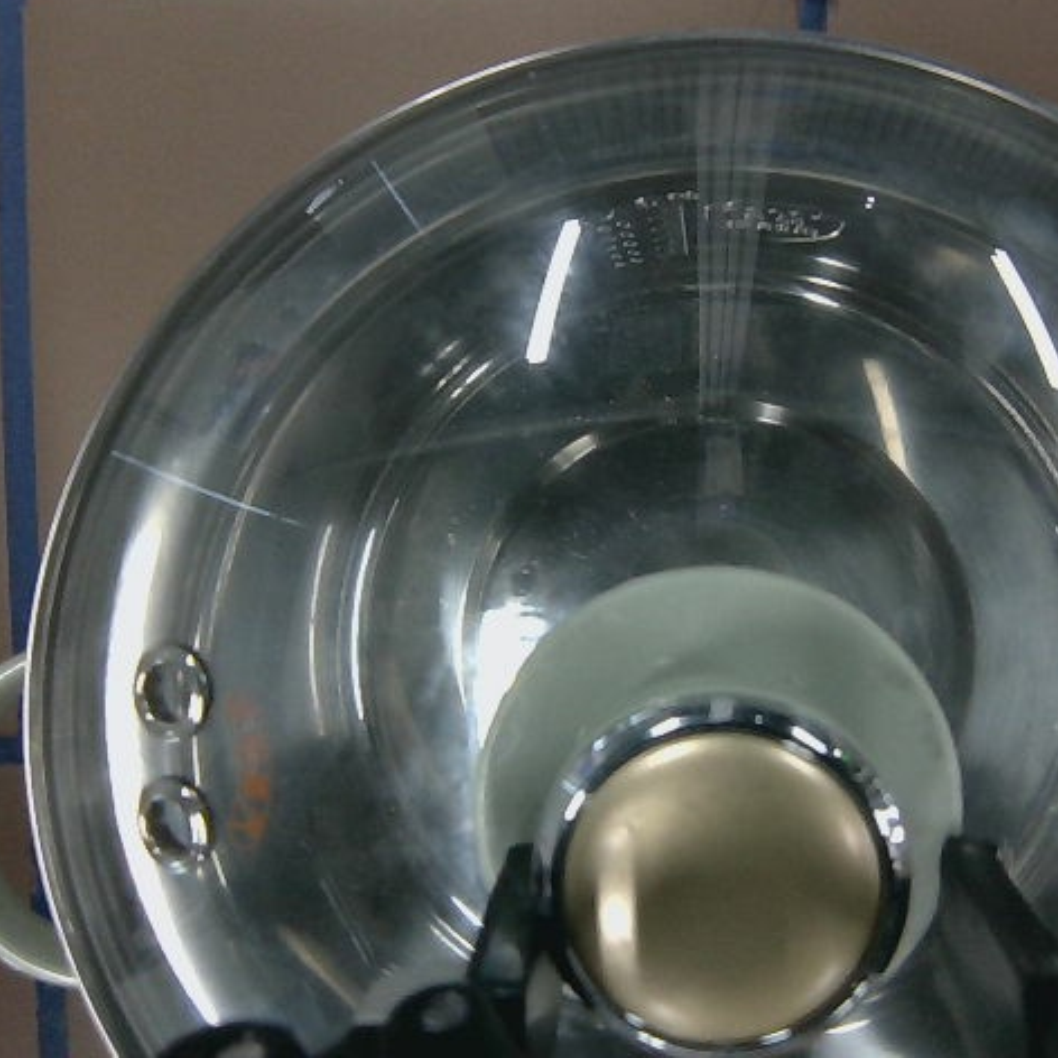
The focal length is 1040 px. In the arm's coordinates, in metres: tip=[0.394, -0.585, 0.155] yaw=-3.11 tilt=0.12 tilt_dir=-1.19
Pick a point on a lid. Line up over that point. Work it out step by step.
Lid: pixel (288, 597)
Going straight down, the gripper lands at: (744, 895)
Error right in the image ~ -0.094 m
Error up in the image ~ 0.044 m
Image right, in the arm's axes = (cos(yaw), sin(yaw)) = (cos(-3.11), sin(-3.11)) = (-1.000, -0.032)
Image up, in the arm's axes = (-sin(yaw), cos(yaw)) = (0.032, -1.000)
Move = error right * image right + error up * image up = -0.094 * (-1.000, -0.032) + 0.044 * (0.032, -1.000) = (0.095, -0.041) m
Goal = tip + move = (0.394, -0.585) + (0.095, -0.041) = (0.489, -0.626) m
Distance to move = sqrt(0.095**2 + (-0.041)**2) = 0.103 m
Lined up to begin with (within 0.02 m)? 0.103 >= 0.02, so no
